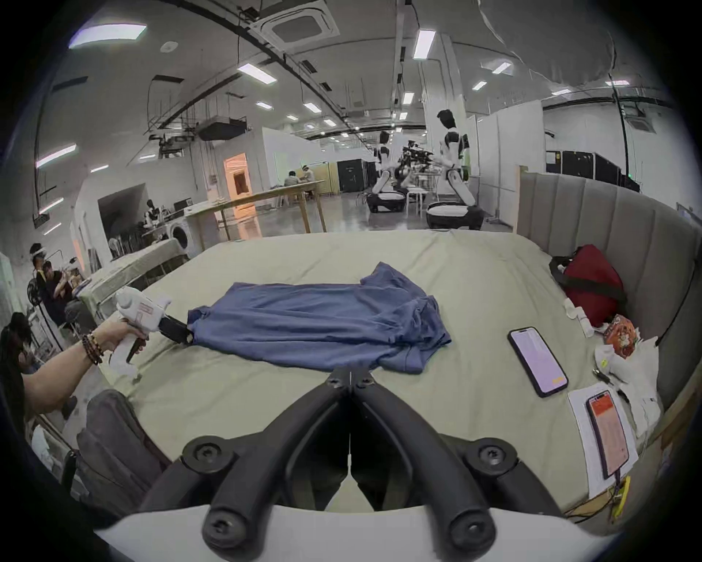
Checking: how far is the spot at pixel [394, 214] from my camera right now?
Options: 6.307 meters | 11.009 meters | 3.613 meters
3.613 meters
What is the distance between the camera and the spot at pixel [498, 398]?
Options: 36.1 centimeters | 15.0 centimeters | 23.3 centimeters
23.3 centimeters
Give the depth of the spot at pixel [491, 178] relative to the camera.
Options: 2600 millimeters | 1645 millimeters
2600 millimeters
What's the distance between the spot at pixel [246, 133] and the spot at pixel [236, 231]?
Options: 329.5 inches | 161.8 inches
161.8 inches
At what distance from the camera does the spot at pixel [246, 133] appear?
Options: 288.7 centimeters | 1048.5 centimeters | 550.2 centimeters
550.2 centimeters
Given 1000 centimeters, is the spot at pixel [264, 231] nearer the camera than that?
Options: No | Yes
Yes
